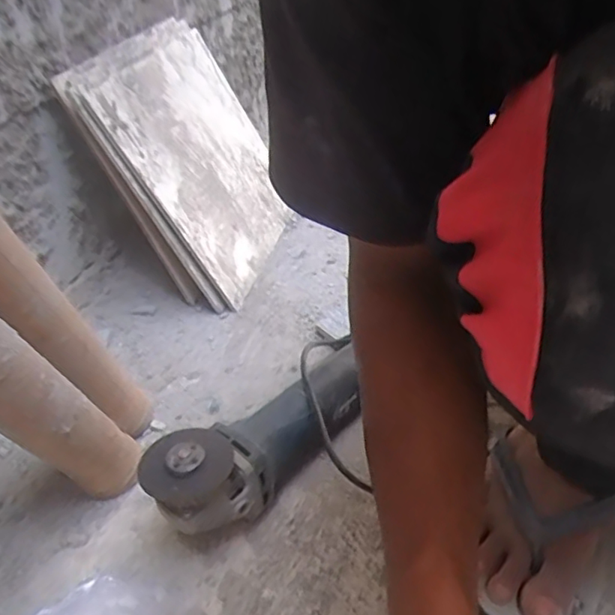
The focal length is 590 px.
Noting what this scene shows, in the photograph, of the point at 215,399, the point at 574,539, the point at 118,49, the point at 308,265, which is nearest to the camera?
the point at 574,539

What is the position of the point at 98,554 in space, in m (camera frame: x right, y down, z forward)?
(-0.173, 0.205, 0.486)

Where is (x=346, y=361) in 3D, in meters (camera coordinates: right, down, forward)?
(0.038, 0.053, 0.575)

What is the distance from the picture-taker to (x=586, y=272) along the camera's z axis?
0.485ft

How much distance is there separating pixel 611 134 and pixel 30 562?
51.4 cm

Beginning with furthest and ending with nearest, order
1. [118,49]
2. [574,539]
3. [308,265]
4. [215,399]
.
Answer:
[308,265] > [118,49] > [215,399] > [574,539]

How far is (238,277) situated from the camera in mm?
758

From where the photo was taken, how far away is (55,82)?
2.008ft

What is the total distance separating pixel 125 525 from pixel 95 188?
16.74 inches

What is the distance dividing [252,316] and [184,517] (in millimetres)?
333

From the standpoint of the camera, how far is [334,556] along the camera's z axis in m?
0.47

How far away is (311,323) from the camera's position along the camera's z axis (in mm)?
715

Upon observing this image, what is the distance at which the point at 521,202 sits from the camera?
0.16m

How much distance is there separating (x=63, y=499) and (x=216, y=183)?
0.43 m

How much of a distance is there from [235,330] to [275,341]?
0.06 m

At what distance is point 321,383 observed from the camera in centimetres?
54.8

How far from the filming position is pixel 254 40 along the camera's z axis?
1158 mm

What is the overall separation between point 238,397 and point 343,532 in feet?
0.63

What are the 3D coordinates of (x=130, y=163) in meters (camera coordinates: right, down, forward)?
(-0.196, -0.160, 0.647)

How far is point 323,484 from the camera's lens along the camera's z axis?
528 mm

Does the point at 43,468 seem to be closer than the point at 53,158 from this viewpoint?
Yes

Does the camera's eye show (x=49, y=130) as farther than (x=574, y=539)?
Yes

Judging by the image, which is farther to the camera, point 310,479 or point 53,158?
point 53,158
